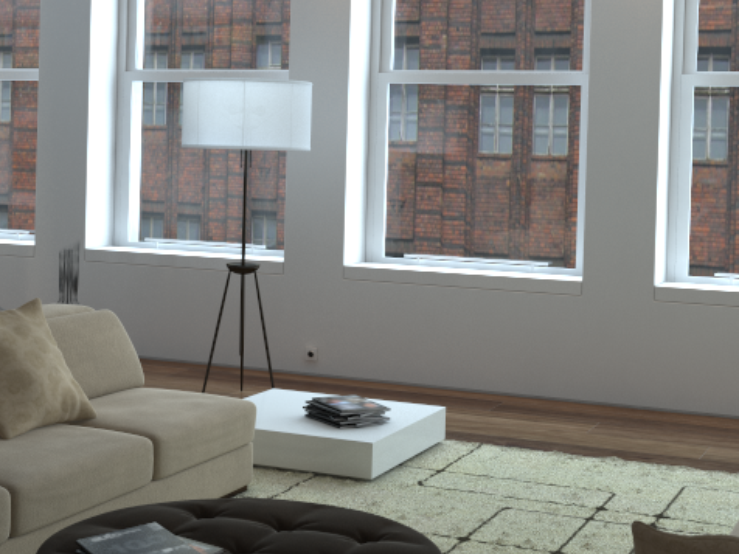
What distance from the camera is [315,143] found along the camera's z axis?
8.23m

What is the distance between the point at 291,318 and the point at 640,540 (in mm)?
6011

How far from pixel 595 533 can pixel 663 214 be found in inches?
119

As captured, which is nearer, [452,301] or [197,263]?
[452,301]

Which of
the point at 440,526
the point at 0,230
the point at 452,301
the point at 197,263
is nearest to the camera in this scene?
the point at 440,526

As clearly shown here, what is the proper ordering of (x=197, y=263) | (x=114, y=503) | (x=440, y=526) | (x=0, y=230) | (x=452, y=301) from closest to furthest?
1. (x=114, y=503)
2. (x=440, y=526)
3. (x=452, y=301)
4. (x=197, y=263)
5. (x=0, y=230)

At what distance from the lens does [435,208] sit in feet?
27.3

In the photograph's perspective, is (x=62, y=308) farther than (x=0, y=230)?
No

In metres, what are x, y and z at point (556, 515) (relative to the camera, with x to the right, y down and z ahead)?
(0.70, 0.89, 5.28)

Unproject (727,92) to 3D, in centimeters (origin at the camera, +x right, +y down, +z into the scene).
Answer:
(198, -103, 762)

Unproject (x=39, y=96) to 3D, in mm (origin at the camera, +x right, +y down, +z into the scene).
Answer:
(-2174, -1185, 8970)

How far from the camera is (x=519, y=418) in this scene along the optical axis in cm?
725

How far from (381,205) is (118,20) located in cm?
225

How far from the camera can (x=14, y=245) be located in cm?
913

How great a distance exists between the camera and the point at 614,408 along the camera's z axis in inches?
299

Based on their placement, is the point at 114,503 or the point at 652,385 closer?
the point at 114,503

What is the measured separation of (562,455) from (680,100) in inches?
96.4

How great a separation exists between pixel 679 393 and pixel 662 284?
59 centimetres

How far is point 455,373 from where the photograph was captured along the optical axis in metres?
8.00

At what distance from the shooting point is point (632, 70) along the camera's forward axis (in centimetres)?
748

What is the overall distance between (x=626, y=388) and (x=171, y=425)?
3.42m

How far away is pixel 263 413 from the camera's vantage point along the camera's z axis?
6202 millimetres

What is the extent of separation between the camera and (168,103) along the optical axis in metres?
8.98
